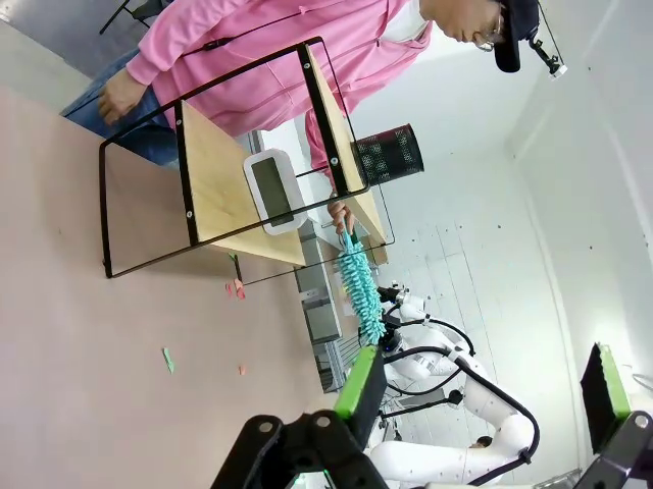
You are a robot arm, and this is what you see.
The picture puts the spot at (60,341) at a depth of thirteen inches.
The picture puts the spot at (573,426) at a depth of one hundred nineteen inches.
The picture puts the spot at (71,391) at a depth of thirteen inches.
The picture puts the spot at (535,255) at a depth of one hundred thirty inches.
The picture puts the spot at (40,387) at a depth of eleven inches.
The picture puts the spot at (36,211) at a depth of thirteen inches.
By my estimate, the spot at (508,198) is one hundred thirty-five inches from the camera.
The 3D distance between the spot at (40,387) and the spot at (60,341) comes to three inches.
